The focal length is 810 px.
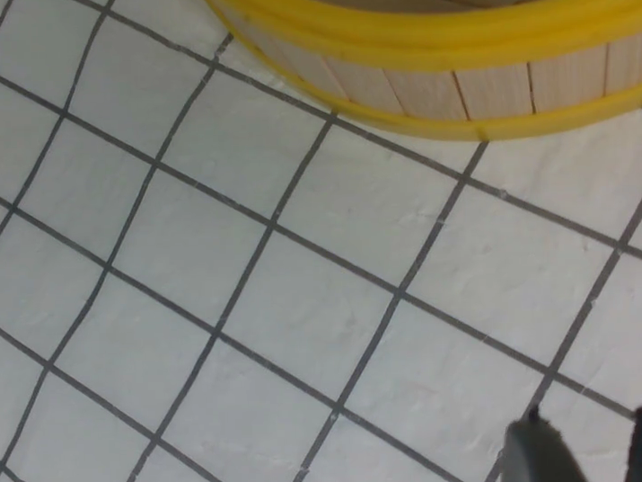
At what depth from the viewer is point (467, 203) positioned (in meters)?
0.254

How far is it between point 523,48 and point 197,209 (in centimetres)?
12.7

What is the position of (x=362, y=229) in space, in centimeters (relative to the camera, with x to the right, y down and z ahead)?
(1.3, -0.4, 26.2)

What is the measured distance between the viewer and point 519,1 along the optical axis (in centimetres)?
23.3

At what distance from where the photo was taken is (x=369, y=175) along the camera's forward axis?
0.266m

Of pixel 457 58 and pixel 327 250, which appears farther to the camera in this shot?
pixel 327 250

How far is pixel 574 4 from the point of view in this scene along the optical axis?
19.0 centimetres

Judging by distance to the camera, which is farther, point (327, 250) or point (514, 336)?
point (327, 250)

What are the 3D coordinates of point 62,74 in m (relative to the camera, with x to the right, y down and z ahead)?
(-0.099, -0.064, 0.312)

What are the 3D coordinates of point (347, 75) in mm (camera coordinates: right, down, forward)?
(7, -46, 233)

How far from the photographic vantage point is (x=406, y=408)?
0.245 meters

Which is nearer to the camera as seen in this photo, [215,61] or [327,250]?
[327,250]

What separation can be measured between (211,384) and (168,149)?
8.5 centimetres

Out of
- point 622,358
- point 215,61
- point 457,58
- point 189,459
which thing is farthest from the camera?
point 215,61

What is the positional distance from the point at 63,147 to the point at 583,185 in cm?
18.4

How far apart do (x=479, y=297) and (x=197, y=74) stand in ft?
0.421

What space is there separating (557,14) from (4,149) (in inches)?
8.45

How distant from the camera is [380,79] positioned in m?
0.227

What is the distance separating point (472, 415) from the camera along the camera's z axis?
239 millimetres

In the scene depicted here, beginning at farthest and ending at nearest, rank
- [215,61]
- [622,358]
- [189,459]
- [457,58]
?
1. [215,61]
2. [189,459]
3. [622,358]
4. [457,58]

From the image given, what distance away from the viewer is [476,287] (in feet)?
0.811

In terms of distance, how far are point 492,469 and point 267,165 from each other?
0.398ft

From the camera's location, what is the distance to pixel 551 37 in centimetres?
19.6
